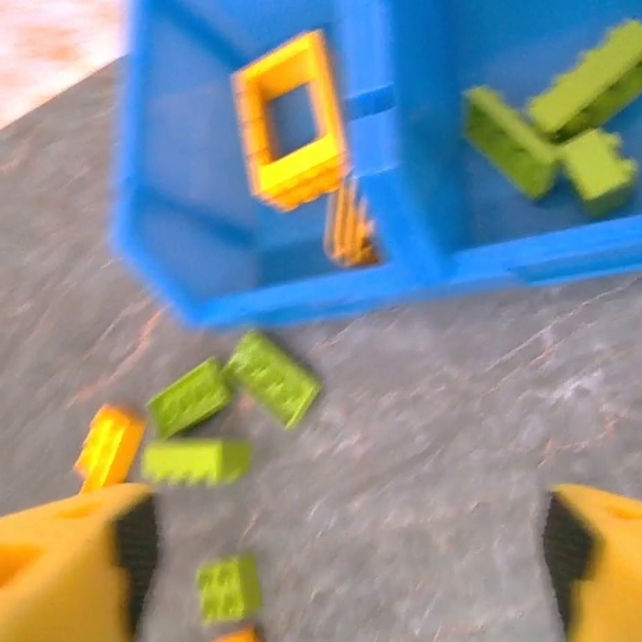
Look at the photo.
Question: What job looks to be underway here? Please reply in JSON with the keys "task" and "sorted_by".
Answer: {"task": "sorting toy bricks into bins", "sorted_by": "color"}

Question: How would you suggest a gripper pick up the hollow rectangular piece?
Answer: Pinch one side of its frame

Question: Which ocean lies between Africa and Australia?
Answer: The Indian Ocean

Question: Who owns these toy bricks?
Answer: Can't tell from the photo

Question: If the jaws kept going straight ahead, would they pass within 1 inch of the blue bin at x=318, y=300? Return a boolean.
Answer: False

